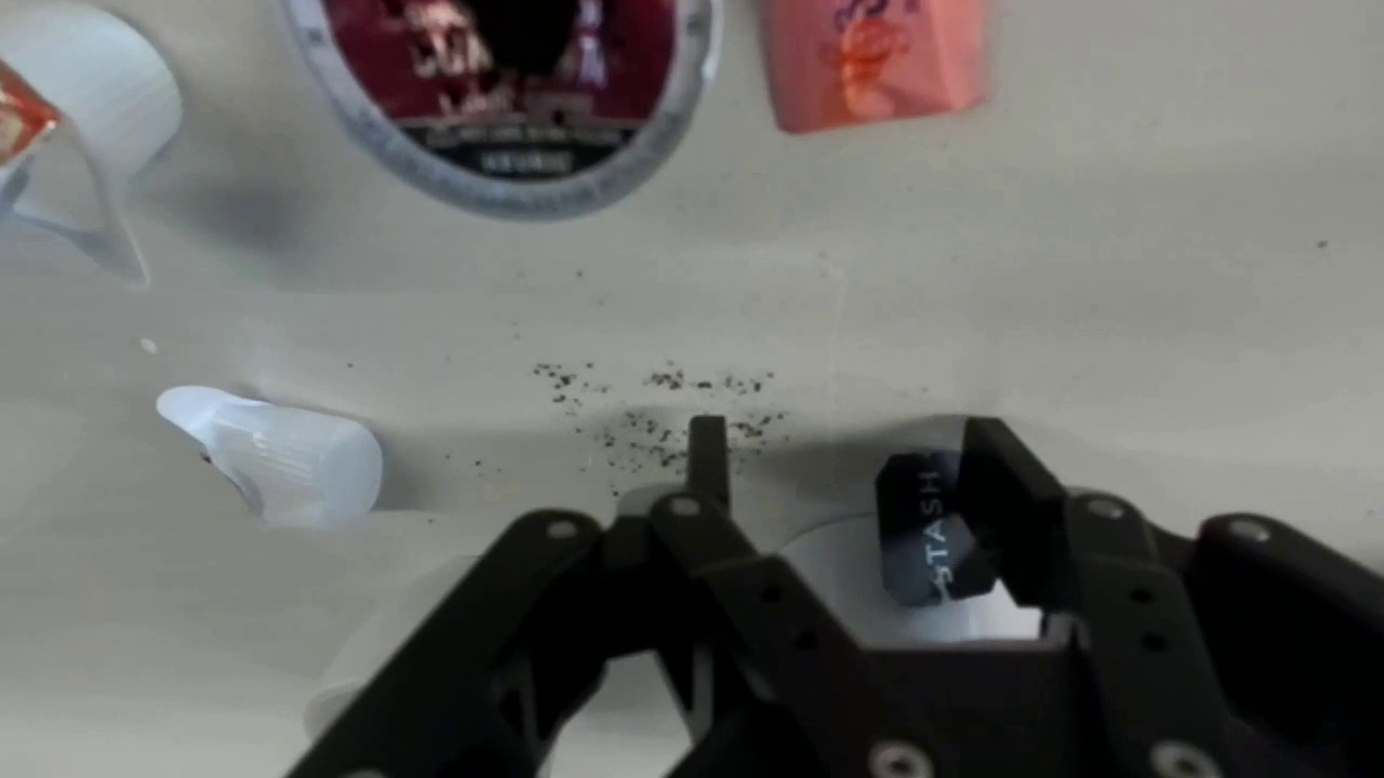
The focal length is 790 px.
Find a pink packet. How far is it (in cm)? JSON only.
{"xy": [877, 61], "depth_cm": 12.1}
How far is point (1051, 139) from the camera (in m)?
0.130
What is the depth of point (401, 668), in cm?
9.0
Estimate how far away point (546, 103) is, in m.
0.094
